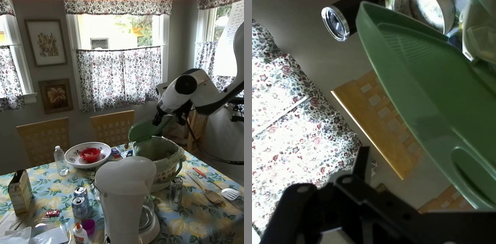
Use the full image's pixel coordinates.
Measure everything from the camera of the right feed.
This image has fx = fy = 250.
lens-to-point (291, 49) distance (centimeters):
150.9
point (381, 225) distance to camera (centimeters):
8.7
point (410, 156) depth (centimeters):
99.7
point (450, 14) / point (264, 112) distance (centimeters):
117.9
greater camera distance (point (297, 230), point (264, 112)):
point (264, 112)
